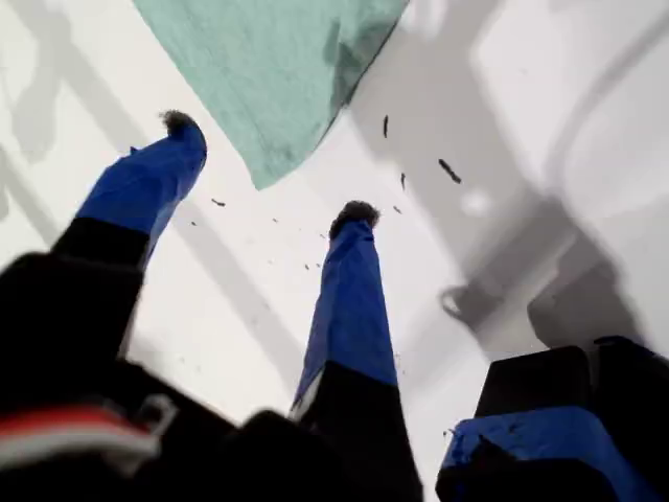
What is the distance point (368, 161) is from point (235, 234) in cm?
11.2

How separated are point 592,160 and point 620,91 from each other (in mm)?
30

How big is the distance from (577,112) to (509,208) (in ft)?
0.169

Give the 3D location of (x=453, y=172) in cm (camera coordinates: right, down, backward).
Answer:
(6.0, -3.9, -25.2)

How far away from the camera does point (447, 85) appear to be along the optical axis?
0.782 feet

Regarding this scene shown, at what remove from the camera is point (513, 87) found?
0.738 feet

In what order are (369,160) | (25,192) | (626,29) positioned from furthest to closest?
(25,192) → (369,160) → (626,29)

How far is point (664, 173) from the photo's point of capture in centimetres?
20.3

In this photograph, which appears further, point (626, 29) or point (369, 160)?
point (369, 160)

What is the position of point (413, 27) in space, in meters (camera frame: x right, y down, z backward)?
(0.037, -0.102, -0.236)

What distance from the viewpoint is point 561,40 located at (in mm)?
207

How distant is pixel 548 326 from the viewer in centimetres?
25.9

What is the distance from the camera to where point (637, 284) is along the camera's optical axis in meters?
0.227

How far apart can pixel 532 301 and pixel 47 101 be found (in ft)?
1.161

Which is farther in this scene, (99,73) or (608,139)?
(99,73)

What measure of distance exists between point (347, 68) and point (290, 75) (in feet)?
0.109

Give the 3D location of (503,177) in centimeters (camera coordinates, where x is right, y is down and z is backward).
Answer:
(8.1, -3.5, -24.2)

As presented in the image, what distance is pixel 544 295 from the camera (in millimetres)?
254

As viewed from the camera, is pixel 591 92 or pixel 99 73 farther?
pixel 99 73

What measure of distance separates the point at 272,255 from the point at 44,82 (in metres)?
0.211

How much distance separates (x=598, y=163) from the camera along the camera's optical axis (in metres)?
0.217

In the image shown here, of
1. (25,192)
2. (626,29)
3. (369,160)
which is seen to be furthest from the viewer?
(25,192)

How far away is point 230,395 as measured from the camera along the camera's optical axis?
15.71 inches
